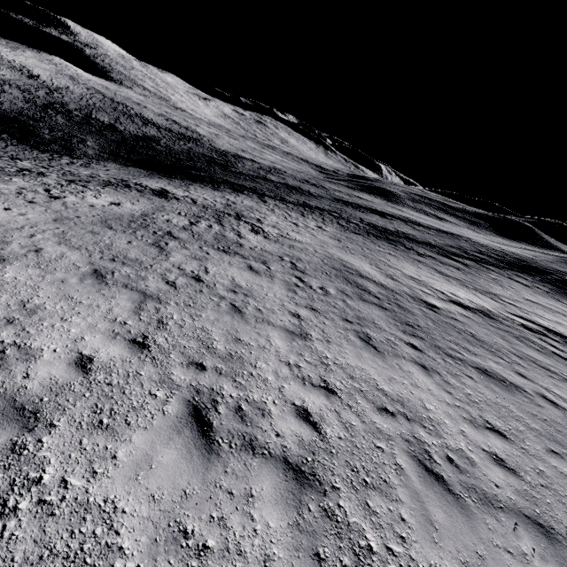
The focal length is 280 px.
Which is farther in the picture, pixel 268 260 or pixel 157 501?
pixel 268 260

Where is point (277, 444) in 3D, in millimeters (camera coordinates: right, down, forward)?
(-95, 2643, 4660)

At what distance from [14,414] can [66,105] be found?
92.4 meters

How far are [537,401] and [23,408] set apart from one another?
1228 cm

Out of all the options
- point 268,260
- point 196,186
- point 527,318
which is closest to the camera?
point 268,260

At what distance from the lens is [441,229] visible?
48969 mm

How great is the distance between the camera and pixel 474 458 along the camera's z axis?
562 cm

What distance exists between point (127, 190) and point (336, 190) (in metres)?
56.9

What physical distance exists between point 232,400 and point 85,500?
2.41m

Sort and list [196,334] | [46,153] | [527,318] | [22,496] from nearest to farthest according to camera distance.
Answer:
[22,496] → [196,334] → [527,318] → [46,153]

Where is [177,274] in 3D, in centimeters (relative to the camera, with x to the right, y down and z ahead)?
(-366, -32, 980)

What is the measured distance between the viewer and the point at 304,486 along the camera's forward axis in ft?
13.6

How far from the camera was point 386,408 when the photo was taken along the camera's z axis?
6.24 meters

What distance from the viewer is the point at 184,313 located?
298 inches

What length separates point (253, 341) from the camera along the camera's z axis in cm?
723

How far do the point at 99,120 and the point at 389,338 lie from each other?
86234mm

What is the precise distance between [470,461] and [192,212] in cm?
2063

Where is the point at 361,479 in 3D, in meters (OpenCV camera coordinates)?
(1.24, 3.11, 4.50)

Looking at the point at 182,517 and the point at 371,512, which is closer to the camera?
the point at 182,517

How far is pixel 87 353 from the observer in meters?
5.30

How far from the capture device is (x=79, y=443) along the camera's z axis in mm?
3807

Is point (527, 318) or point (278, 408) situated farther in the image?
point (527, 318)

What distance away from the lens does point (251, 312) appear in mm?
8672
